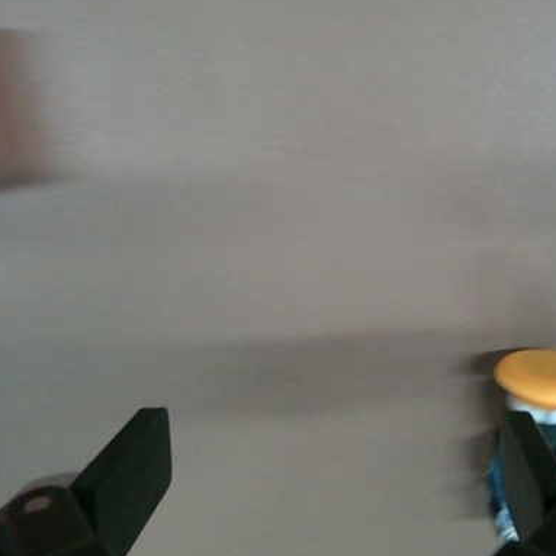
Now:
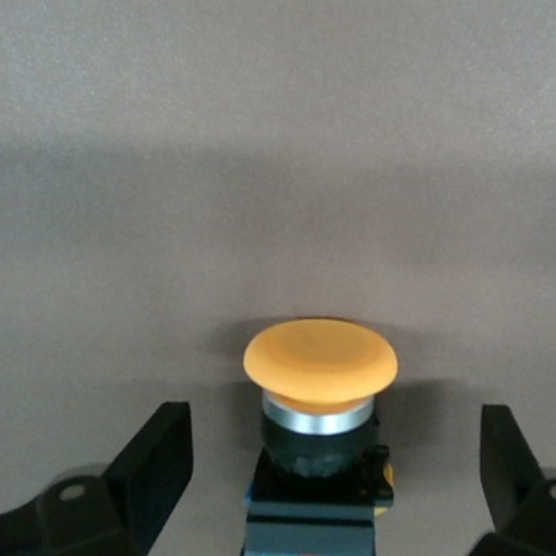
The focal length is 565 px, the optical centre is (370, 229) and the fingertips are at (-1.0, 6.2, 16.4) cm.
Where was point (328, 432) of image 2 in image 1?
[555, 422]
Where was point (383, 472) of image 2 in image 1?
out of view
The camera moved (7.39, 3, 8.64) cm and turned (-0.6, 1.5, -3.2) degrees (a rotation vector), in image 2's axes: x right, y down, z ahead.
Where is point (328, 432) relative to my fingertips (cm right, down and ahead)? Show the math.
In image 1: (555, 422)
Lens distortion: small
Without the rotation = (555, 422) rotated by (0.6, -1.5, 3.2) degrees = (527, 423)
Shift in x = 527 − 328 = 199 px
Pixels from centre = 527 − 370 = 157 px
Depth = (focal length × move right − pixels from centre × move ahead) / shift = (565 × 7.39 − 157 × 8.64) / 199 = (4175.35 − 1356.48) / 199 = 2818.87 / 199 = 14.2 cm
Right of the camera = (x − centre x) × depth / focal length = (328 − 370) × 14.2 / 565 = -1.1 cm
Down from the camera = (y − centre y) × depth / focal length = (432 − 229) × 14.2 / 565 = 5.1 cm
From the fingertips = (right, down, depth) − fingertips = (-1.1, 5.1, 14.2) − (-1.0, 6.2, 16.4) = (-0.1, -1.1, -2.2) cm
Between the fingers? maybe
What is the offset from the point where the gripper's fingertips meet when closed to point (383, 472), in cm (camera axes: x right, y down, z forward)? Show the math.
In image 1: out of view, so can't triangulate
Depth by eye ≈ 15.0 cm
Right of the camera = (x − centre x) × depth / focal length = (383 − 370) × 15.0 / 565 = 0.3 cm
Down from the camera = (y − centre y) × depth / focal length = (472 − 229) × 15.0 / 565 = 6.5 cm
From the fingertips = (right, down, depth) − fingertips = (0.3, 6.5, 15.0) − (-1.0, 6.2, 16.4) = (1.3, 0.3, -1.4) cm
Between the fingers? yes
